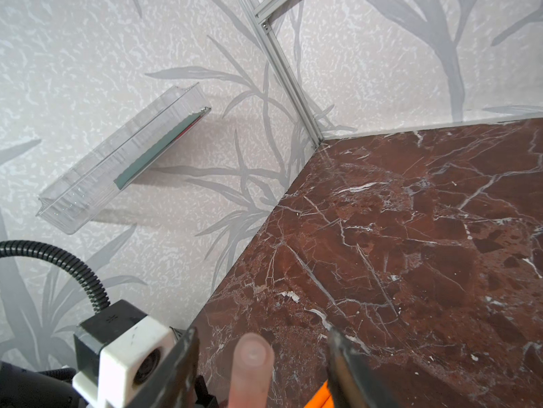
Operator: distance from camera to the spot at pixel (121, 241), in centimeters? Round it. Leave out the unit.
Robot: 51
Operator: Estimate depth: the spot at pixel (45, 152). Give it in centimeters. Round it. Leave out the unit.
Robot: 41
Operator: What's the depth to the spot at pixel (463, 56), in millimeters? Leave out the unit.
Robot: 463
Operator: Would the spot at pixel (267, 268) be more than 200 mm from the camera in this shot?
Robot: Yes
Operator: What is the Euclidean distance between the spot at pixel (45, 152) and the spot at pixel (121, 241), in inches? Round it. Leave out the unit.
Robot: 9
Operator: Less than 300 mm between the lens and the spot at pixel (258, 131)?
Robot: No
